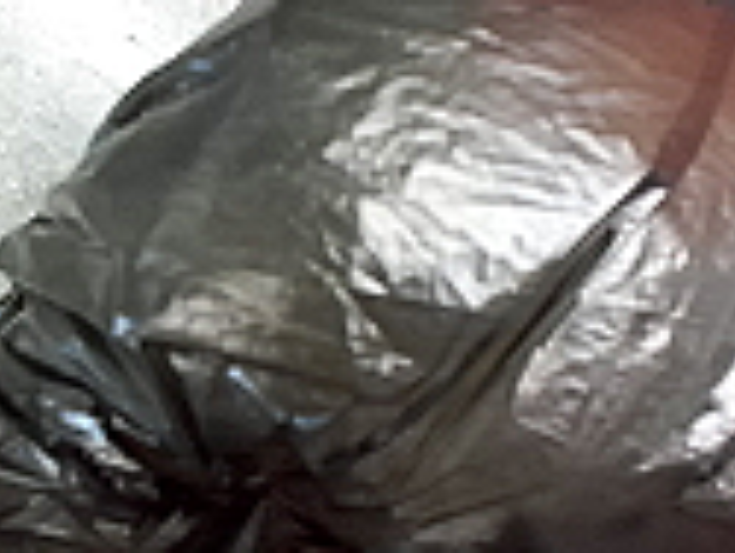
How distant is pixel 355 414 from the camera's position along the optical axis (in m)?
0.130

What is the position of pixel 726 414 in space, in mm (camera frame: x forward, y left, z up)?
(133, -87, -34)

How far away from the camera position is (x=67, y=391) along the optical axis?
0.125m

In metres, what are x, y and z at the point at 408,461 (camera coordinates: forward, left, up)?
(0.136, -0.010, -0.047)

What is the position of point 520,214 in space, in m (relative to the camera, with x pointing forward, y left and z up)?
(0.123, -0.035, 0.014)

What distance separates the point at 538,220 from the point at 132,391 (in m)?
0.102

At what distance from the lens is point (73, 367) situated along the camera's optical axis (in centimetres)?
12.4

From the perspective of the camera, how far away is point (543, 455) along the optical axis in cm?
13.2

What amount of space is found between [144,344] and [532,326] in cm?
8.9

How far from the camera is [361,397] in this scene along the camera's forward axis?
12.9 centimetres

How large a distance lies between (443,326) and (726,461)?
0.252 ft

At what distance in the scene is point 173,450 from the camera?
0.130 metres

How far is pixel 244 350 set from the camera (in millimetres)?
122

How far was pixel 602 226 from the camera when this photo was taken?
12.5 centimetres

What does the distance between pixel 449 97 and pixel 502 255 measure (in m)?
0.039

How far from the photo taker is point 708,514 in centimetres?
13.7

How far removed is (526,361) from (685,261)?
46 mm
